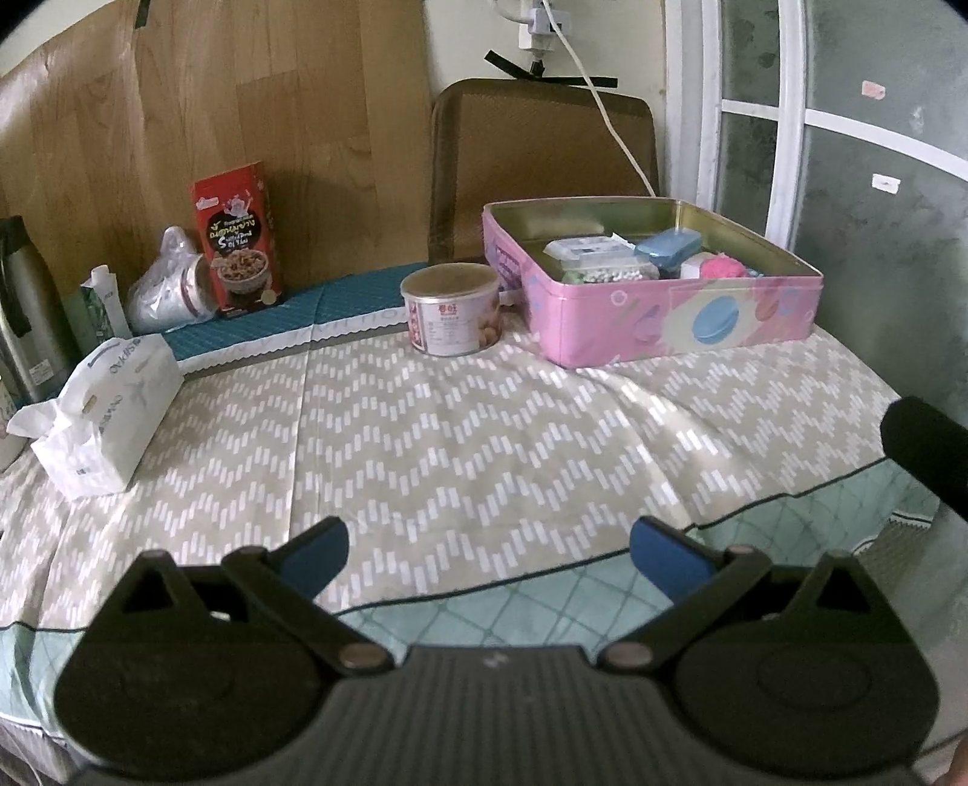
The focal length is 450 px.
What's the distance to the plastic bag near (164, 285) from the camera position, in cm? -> 45.4 cm
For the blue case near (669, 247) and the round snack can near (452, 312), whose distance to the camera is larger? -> The blue case
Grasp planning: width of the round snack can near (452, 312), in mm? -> 76 mm
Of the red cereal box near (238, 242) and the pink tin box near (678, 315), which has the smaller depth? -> The pink tin box
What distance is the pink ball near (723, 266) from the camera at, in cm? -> 36.8 cm
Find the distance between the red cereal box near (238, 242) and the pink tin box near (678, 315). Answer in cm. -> 48.1 cm
